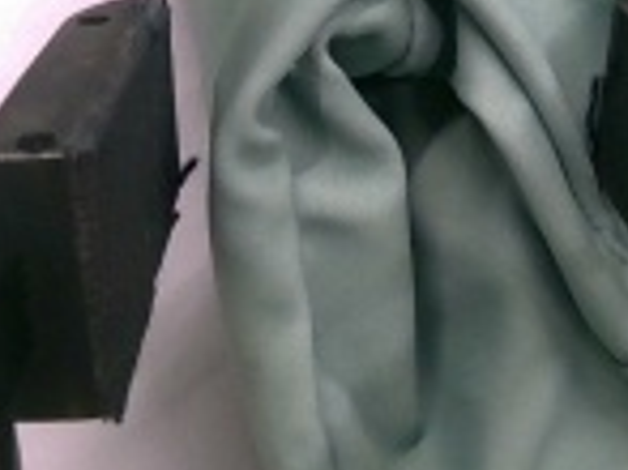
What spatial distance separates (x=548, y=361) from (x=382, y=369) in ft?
0.065

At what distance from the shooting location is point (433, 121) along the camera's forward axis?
0.367 feet

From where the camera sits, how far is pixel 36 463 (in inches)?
4.53

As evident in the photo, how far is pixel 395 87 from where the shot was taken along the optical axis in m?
0.112

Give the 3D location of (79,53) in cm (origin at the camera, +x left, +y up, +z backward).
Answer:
(2.3, 1.8, -9.1)

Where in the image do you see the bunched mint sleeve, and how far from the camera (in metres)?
(442, 322), 0.111 metres

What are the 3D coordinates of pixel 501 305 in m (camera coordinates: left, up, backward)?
(-0.022, -0.008, -0.109)

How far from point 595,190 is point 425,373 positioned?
29 mm

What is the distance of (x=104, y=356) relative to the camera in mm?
81

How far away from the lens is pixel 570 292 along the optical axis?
4.30 inches

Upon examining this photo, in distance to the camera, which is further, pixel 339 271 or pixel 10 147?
pixel 339 271

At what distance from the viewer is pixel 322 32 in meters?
0.099

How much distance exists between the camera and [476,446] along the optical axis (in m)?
0.108

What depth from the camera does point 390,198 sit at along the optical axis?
102 millimetres

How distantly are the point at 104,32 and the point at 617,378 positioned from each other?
0.070 meters

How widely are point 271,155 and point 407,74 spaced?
0.024m
